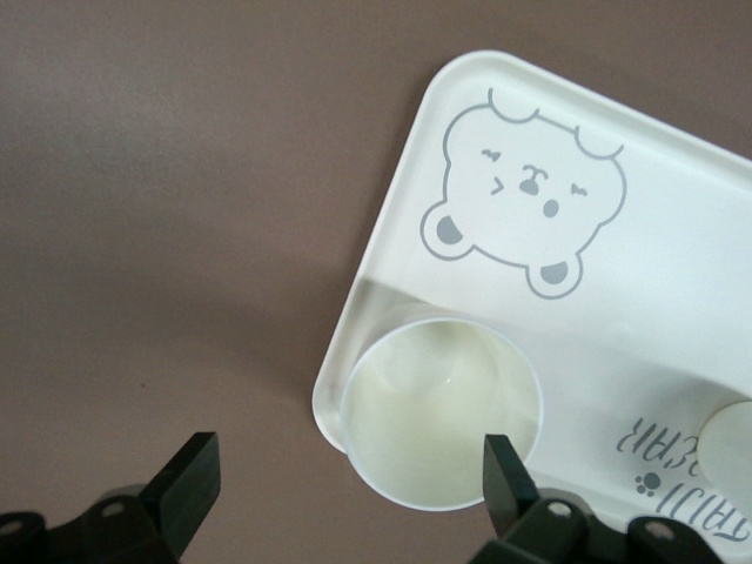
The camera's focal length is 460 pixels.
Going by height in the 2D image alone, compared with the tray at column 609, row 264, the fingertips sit lower.
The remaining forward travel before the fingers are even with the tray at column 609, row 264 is 91mm.
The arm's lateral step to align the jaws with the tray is 136mm right.
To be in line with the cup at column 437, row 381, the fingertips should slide 42mm right.
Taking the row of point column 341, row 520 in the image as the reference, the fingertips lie above it.
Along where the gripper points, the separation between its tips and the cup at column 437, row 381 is 87mm.
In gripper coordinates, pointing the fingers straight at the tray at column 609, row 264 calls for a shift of 136mm right and 67mm up.
